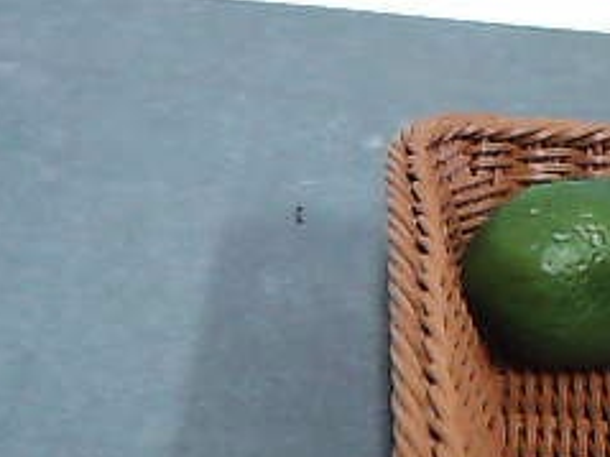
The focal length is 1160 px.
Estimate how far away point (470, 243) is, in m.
0.354
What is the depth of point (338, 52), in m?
0.641
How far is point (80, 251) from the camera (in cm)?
42.4
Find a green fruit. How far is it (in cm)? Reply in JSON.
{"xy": [583, 274], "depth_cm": 33.7}
